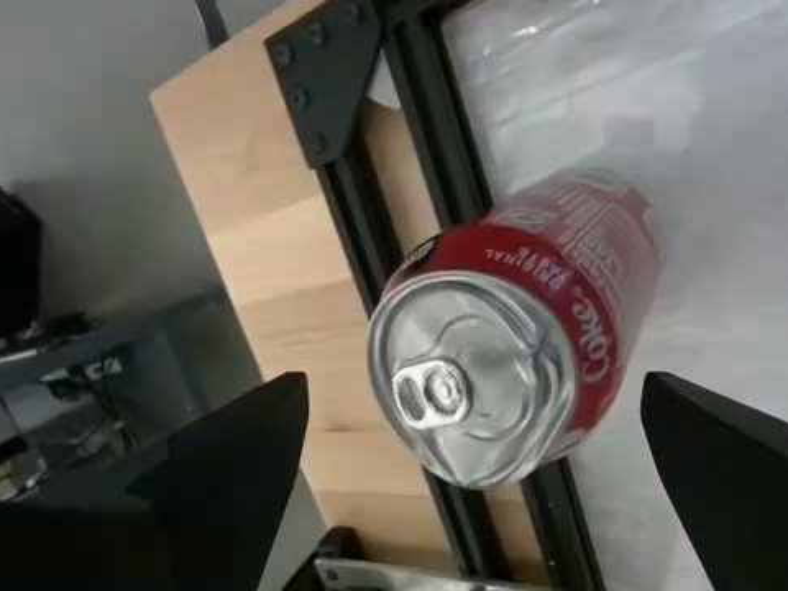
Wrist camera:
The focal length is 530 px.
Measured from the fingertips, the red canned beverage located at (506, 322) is 1.6 centimeters away.
